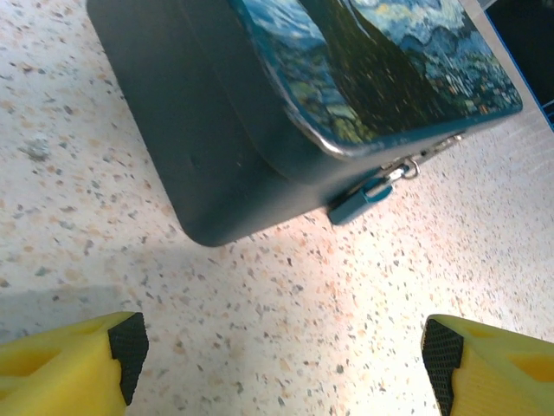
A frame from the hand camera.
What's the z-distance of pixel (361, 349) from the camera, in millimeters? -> It's roughly 148 mm from the lens.
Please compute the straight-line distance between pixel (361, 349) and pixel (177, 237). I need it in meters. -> Estimated: 0.093 m.
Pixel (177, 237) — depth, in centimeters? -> It's 12.3 cm away.
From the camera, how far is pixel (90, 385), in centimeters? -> 6.9 cm.
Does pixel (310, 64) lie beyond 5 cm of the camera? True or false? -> True.
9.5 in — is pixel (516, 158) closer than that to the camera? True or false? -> False.
